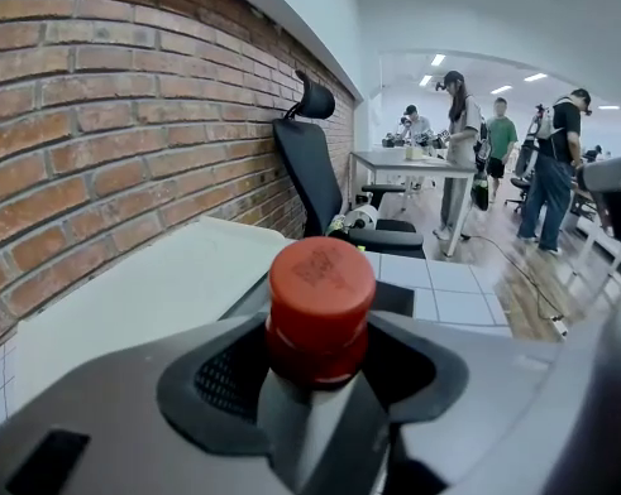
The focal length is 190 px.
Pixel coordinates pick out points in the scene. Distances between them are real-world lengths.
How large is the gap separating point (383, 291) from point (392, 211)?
8.377ft

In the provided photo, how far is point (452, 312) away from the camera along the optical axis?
0.601 ft

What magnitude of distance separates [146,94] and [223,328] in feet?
1.599

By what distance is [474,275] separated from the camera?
0.743 feet

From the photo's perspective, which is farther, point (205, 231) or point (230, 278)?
point (205, 231)

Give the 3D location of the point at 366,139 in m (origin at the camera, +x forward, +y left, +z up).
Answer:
(2.215, -0.746, 1.405)

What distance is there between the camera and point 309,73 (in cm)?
85.5

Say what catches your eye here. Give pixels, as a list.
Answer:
- small bottle [320, 301]

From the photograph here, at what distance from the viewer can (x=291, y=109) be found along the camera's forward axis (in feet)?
2.168

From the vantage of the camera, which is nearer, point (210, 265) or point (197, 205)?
point (210, 265)

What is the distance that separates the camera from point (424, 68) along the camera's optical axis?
2536 millimetres

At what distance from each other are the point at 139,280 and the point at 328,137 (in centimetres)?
151.1

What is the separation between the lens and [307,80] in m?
0.514

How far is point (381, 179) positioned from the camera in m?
1.188

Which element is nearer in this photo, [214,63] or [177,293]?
[177,293]

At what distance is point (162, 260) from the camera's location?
163 millimetres

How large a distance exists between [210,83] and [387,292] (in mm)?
628

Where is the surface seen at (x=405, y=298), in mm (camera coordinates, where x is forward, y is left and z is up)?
(150, -78, -44)
